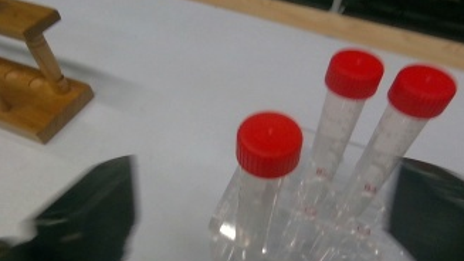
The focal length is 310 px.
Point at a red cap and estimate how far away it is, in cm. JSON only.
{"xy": [355, 70], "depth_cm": 11.8}
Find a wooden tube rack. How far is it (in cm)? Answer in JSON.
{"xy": [37, 98], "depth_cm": 27.2}
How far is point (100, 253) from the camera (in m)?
0.067
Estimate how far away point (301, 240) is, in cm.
13.7
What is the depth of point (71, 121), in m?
0.276
